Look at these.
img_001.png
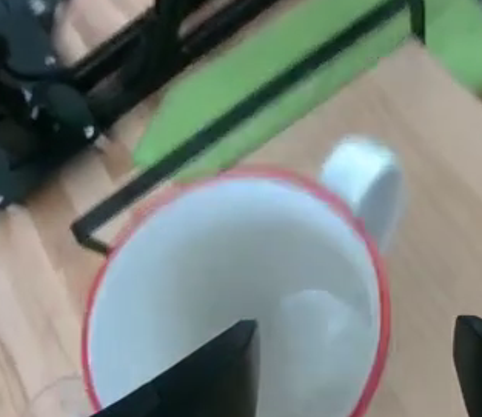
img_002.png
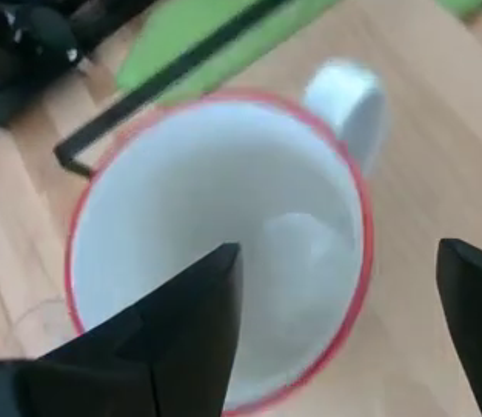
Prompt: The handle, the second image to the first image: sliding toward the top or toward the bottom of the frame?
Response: toward the bottom

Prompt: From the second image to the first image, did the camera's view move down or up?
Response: up

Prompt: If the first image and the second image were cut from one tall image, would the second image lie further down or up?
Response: down

